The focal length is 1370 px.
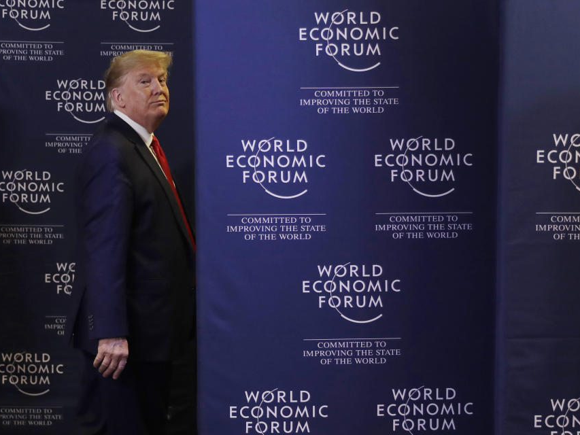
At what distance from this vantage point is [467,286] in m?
4.18

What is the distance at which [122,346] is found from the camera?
469 cm

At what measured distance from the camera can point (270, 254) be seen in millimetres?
4117

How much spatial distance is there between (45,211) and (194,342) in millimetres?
1040

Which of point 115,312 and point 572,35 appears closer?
point 572,35

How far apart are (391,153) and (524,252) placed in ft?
1.64

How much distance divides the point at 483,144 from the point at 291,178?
59 centimetres

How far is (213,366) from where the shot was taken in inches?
164

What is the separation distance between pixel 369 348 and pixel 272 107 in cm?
79

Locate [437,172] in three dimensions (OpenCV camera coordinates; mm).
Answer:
(447, -135, 4154)

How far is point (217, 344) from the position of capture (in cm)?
415

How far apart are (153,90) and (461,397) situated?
182 centimetres

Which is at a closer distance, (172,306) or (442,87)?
(442,87)

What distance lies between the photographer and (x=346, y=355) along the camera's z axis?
4183 mm

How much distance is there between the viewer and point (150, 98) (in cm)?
526

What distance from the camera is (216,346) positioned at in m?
4.15

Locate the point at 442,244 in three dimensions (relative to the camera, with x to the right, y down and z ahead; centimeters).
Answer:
(46, 8, 417)

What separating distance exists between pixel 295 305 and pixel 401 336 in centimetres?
34

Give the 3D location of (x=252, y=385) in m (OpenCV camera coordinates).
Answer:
(-0.11, 0.51, 4.17)

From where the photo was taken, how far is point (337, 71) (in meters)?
4.09
